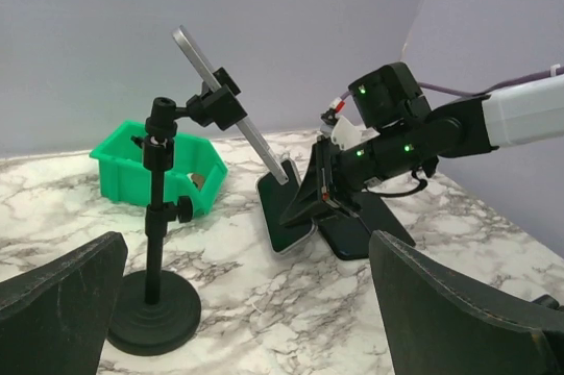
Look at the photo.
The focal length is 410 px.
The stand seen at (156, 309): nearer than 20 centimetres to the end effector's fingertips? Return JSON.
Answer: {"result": false}
